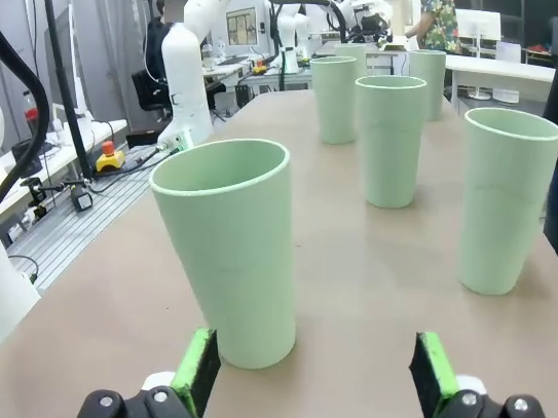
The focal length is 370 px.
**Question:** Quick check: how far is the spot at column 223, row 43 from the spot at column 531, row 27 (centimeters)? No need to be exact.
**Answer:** 468

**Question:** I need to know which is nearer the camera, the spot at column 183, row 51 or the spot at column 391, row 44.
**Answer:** spot at column 183, row 51

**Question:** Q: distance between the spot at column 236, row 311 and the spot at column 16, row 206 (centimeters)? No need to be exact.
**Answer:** 92

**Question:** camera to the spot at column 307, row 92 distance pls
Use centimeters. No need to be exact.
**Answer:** 118

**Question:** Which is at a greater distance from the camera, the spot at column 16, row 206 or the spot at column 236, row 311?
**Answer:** spot at column 16, row 206

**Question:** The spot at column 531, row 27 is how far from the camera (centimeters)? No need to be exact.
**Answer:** 429

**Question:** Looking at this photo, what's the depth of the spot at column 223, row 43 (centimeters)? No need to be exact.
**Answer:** 353

